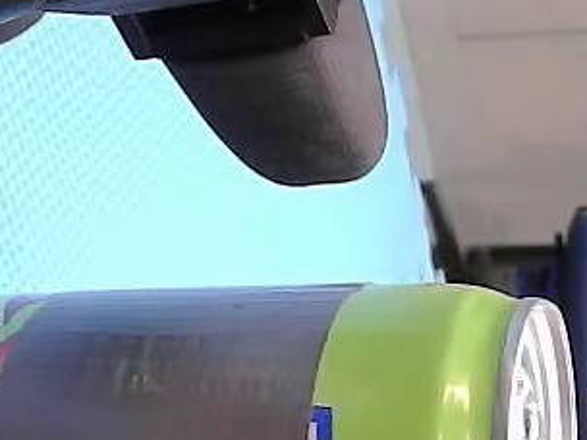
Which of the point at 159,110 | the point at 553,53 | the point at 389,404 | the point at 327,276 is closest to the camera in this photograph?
the point at 389,404

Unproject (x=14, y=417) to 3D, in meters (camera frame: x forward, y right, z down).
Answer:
(0.180, -0.039, 0.028)

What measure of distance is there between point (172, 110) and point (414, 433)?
9.82 inches

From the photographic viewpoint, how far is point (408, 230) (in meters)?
0.636

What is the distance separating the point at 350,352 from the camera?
6.65 inches

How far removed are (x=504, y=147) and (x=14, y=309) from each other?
2.497m

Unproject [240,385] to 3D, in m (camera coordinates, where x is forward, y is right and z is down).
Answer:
(0.171, -0.007, 0.022)

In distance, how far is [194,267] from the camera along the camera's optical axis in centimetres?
40.4

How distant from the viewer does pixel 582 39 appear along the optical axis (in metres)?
2.488

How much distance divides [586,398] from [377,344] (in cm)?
195.3

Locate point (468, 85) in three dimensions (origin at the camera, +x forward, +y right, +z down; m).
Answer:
(2.609, 0.357, -0.278)

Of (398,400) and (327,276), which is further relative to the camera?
(327,276)

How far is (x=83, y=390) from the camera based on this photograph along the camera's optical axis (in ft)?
0.583

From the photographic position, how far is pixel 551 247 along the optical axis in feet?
8.835

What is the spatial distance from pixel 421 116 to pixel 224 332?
2516 mm

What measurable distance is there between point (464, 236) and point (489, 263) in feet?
0.268

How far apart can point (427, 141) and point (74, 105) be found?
7.796 ft

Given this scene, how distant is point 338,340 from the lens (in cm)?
17.1

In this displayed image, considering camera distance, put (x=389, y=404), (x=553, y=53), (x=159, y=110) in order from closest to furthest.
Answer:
(x=389, y=404) → (x=159, y=110) → (x=553, y=53)

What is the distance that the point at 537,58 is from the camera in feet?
8.328

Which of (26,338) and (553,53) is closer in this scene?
(26,338)

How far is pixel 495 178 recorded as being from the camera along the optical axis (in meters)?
2.677

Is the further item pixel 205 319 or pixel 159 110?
pixel 159 110
